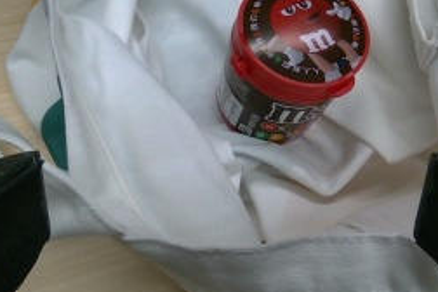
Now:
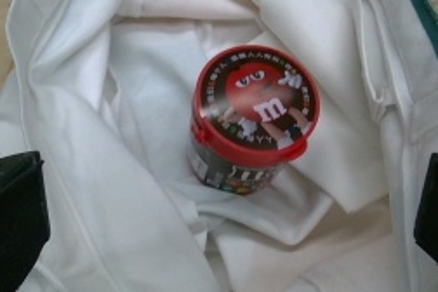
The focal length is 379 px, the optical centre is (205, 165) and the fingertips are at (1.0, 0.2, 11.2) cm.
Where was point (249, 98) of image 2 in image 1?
[296, 27]
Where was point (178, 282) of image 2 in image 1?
[213, 221]
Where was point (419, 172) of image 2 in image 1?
out of view
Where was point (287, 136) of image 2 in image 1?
[336, 69]
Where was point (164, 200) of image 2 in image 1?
[199, 137]
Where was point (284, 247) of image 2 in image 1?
[318, 199]
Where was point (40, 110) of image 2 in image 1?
[67, 40]
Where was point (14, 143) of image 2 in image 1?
[36, 82]
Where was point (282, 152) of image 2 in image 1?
[330, 84]
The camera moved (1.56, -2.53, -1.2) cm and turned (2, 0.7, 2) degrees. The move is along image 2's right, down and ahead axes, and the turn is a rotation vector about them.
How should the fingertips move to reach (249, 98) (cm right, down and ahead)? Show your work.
In image 1: (296, 27)
Lens distortion: small
Without the rotation = (296, 27) rotated by (-2, -0.7, -2) degrees = (285, 39)
Shift in y = 39 - 98 = -59 px
Pixels from centre = 39 - 165 = -126 px
Depth = (focal length · move down - pixels from centre · move ahead) / shift = (379 · (-2.53) - (-126) · (-1.2)) / (-59) = (-958.87 - 151.2) / (-59) = -1110.07 / (-59) = 18.8 cm
Right of the camera = (x - centre x) · depth / focal length = (249 - 205) · 18.8 / 379 = 2.2 cm
Down from the camera = (y - centre y) · depth / focal length = (98 - 165) · 18.8 / 379 = -3.3 cm
From the fingertips = (right, down, depth) - fingertips = (2.2, -3.3, 18.8) - (1.0, 0.2, 11.2) = (1.2, -3.5, 7.6) cm
Between the fingers? no
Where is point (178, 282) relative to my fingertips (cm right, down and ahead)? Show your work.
In image 1: (213, 221)
Lens distortion: small
Without the rotation = (213, 221) rotated by (-2, -0.7, -2) degrees = (211, 234)
Shift in y = 234 - 282 = -48 px
Pixels from centre = 234 - 165 = 69 px
Depth = (focal length · move down - pixels from centre · move ahead) / shift = (379 · (-2.53) - 69 · (-1.2)) / (-48) = (-958.87 - (-82.8)) / (-48) = -876.07 / (-48) = 18.3 cm
Right of the camera = (x - centre x) · depth / focal length = (178 - 205) · 18.3 / 379 = -1.3 cm
Down from the camera = (y - centre y) · depth / focal length = (282 - 165) · 18.3 / 379 = 5.6 cm
From the fingertips = (right, down, depth) - fingertips = (-1.3, 5.6, 18.3) - (1.0, 0.2, 11.2) = (-2.3, 5.4, 7.1) cm
Between the fingers? no
